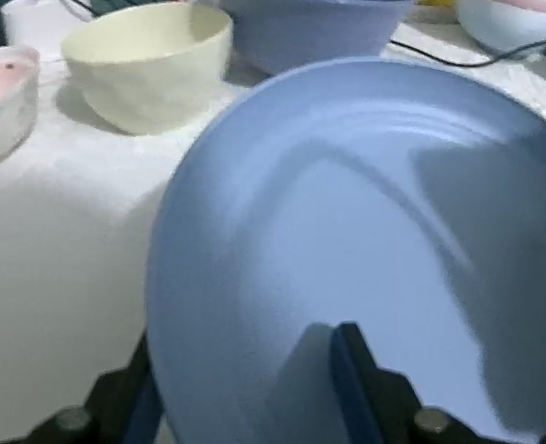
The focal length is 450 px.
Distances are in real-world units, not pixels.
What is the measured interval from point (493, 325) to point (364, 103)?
100mm

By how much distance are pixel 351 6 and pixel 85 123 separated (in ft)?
0.678

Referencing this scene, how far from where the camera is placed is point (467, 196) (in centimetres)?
17.1

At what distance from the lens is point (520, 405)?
0.429 feet

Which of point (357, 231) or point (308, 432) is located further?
point (357, 231)

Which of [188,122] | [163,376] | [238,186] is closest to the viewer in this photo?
[163,376]

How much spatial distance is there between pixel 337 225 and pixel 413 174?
42mm

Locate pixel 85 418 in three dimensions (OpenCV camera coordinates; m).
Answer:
(-0.036, 0.038, 0.075)

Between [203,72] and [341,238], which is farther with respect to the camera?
[203,72]

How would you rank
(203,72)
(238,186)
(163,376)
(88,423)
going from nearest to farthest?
1. (88,423)
2. (163,376)
3. (238,186)
4. (203,72)

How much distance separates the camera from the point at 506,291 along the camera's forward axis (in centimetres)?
15.5

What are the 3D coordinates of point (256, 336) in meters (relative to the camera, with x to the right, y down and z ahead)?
(-0.005, 0.032, 0.124)

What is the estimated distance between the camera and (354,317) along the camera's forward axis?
0.140m

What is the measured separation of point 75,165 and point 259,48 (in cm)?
15.2

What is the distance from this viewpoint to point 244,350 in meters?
0.120

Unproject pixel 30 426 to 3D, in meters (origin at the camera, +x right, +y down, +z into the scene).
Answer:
(-0.098, 0.084, 0.149)

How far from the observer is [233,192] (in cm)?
14.3

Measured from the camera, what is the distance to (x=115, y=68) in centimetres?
23.7

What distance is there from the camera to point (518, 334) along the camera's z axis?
0.147 meters

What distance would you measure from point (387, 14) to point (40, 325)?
0.915ft

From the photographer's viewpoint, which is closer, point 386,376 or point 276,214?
point 386,376

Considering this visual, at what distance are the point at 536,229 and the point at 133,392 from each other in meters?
0.165

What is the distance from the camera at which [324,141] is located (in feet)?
0.549
